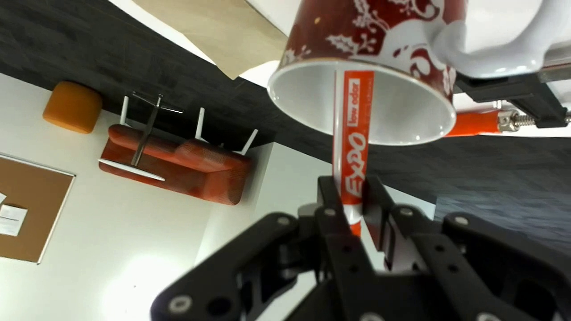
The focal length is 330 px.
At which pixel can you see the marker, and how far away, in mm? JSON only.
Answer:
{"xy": [353, 146], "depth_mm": 164}

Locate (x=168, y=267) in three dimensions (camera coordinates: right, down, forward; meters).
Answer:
(-2.014, 1.799, 5.551)

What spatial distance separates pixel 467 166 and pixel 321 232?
371.3 cm

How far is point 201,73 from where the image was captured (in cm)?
283.7

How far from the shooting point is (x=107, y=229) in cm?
522.6

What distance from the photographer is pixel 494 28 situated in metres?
0.21

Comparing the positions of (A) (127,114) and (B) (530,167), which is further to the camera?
(A) (127,114)

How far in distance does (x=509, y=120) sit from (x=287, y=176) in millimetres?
4325

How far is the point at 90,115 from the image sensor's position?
4.86 m

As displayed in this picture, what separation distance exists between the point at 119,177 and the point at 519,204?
232.15 inches

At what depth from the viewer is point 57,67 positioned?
3.81 metres

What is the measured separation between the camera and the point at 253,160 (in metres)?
5.02

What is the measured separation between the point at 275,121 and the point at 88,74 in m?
2.23

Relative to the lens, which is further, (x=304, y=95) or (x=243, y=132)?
(x=243, y=132)

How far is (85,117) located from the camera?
4.81 metres

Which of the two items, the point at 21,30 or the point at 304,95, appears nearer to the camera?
the point at 304,95

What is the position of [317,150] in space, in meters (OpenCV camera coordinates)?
(0.413, -0.151, 4.562)

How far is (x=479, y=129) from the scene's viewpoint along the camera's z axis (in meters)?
0.32
